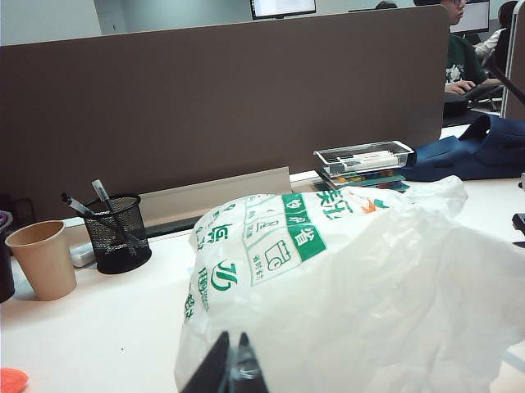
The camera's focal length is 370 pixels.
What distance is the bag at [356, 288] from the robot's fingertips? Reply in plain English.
The bag is located 192 millimeters from the end effector's fingertips.
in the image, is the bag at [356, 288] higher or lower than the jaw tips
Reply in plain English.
The bag at [356, 288] is higher in the image.
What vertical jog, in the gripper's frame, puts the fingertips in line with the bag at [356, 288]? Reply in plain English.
In the end effector's frame, the vertical correction needed to align with the bag at [356, 288] is 110 millimeters down.
